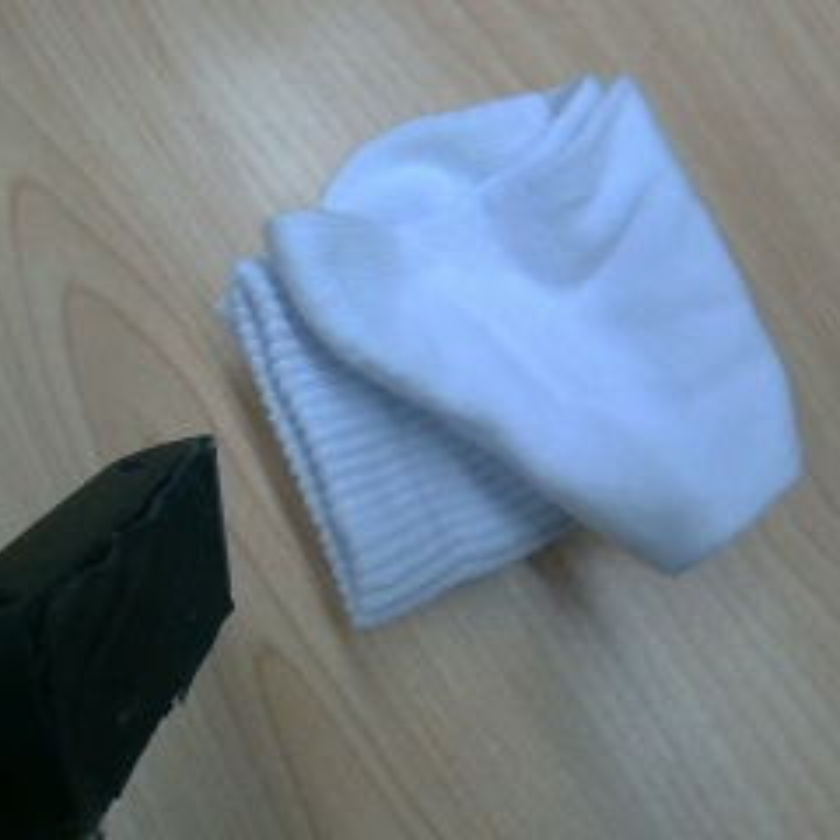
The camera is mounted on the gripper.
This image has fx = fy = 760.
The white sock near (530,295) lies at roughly 15.0 centimetres from the camera.
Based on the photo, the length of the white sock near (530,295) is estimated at 10.1 centimetres.
